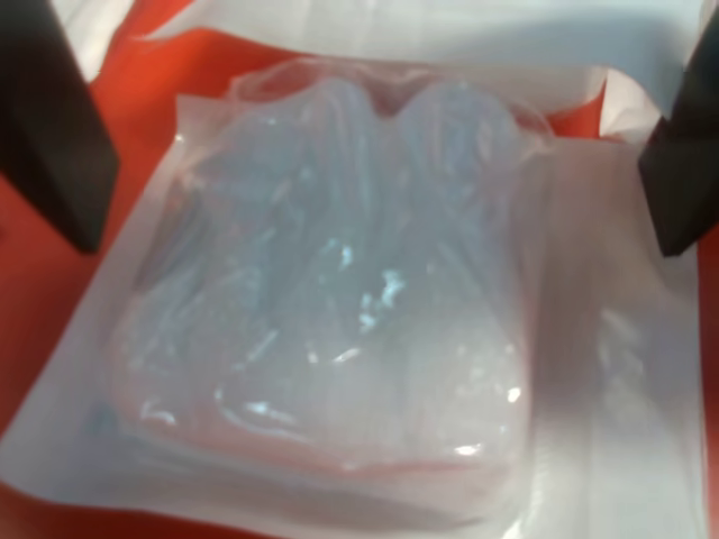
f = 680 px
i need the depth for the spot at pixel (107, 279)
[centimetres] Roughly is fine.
11 centimetres
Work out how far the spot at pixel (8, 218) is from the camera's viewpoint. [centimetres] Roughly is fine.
12 centimetres
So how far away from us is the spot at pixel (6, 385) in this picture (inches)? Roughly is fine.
4 inches
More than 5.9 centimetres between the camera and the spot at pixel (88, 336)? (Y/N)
Y
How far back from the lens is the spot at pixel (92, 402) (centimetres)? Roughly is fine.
9 centimetres
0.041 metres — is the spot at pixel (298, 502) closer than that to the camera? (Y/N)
N
